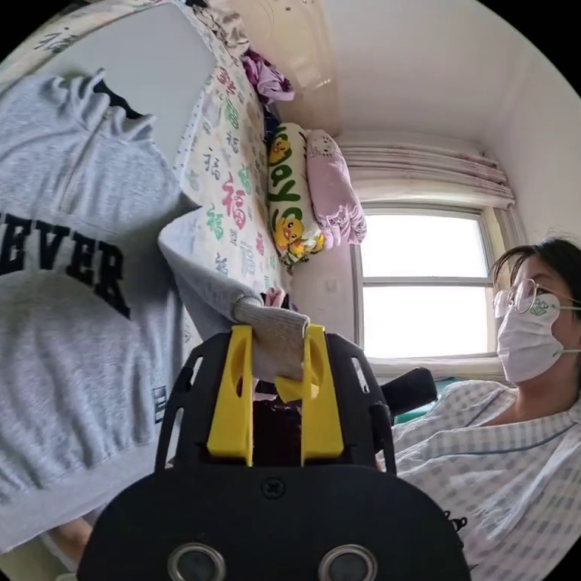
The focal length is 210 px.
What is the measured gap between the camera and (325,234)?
1299 mm

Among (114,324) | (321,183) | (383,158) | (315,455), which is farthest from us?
(383,158)

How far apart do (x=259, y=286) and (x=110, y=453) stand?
2.910ft

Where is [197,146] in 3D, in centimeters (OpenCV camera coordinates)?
(-27.9, -46.6, 55.4)

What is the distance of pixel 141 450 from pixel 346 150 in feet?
7.478

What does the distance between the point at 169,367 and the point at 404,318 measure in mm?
1814

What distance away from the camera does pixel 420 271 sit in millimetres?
1738

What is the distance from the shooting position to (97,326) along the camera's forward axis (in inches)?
9.35

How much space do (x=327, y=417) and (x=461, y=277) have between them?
2.243m

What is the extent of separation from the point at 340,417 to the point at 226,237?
28.90 inches

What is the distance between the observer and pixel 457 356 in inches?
57.84

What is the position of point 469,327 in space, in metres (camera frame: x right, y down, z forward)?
(1.673, 0.271, 1.555)

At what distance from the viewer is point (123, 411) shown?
0.797 ft

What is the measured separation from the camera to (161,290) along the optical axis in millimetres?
393

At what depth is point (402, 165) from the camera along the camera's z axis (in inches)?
62.57

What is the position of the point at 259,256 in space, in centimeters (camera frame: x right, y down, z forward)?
(-15.4, -17.3, 104.6)

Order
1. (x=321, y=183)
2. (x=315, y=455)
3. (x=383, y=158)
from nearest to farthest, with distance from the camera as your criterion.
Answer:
(x=315, y=455) < (x=321, y=183) < (x=383, y=158)

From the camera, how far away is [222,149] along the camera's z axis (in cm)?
70.9

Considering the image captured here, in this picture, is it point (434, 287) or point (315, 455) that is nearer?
point (315, 455)

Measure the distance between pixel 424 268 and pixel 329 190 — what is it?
121.9 centimetres

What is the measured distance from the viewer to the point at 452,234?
1722 mm

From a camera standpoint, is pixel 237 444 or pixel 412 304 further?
pixel 412 304

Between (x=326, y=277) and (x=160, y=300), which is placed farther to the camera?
(x=326, y=277)
